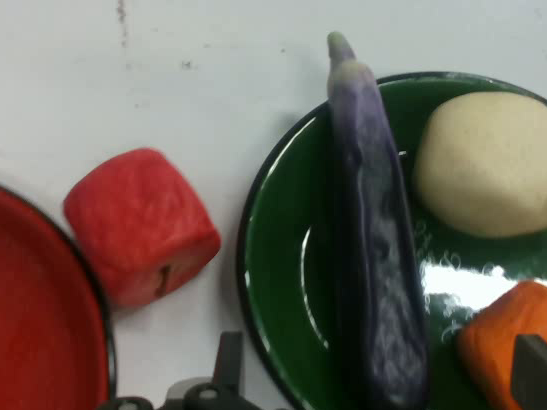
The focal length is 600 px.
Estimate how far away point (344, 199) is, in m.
0.303
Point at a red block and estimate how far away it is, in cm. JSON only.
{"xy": [140, 225], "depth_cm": 27.9}
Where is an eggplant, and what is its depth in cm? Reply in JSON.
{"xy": [379, 250], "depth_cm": 28.5}
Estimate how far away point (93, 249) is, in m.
0.281
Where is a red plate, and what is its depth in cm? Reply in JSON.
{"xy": [18, 349], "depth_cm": 31.2}
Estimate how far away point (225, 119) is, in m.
0.373
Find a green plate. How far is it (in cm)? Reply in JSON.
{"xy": [278, 261], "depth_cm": 31.7}
